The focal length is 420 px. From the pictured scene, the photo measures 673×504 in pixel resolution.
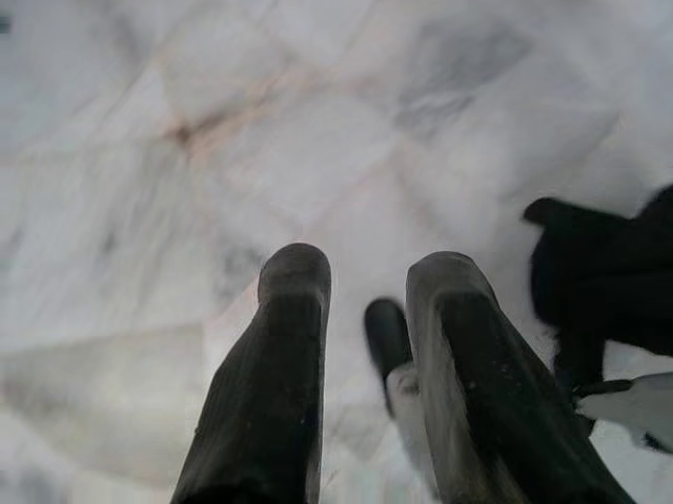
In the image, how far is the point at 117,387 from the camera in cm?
64.2

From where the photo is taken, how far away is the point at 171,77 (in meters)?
0.678

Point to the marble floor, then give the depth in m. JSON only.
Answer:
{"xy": [158, 158], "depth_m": 0.672}

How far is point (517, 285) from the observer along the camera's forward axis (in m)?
0.642

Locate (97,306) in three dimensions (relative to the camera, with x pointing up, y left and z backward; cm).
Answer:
(-8.2, 36.9, -65.3)

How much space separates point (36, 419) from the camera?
643 mm

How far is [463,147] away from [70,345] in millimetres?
682

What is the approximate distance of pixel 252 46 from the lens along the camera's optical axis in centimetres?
67.4

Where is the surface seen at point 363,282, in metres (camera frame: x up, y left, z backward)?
(-0.045, -0.043, -0.647)

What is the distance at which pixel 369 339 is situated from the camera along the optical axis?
0.628 meters

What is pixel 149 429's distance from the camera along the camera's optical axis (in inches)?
25.02

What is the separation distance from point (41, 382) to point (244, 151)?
47.5 cm

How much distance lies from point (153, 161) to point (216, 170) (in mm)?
104

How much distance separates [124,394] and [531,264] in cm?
65.2

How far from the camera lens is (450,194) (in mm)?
654
